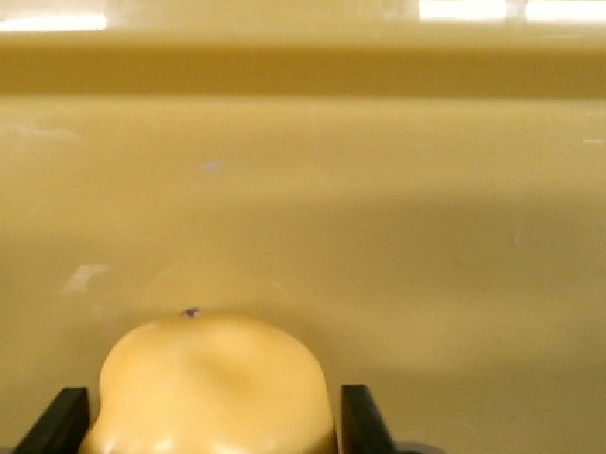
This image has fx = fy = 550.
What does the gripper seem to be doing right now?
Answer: It seems to be picking up or placing an object, with its jaws on either side of it.
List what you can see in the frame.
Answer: A smooth, rounded yellow-orange object, two dark gripper fingertips and a glossy yellow surface with a raised edge, like a tray or bin.
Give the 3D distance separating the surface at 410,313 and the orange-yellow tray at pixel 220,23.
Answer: 0.10 m
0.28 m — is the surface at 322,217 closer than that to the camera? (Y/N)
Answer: Y
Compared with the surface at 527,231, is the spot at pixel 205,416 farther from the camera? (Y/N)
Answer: N
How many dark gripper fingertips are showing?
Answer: Two dark fingertips are showing.
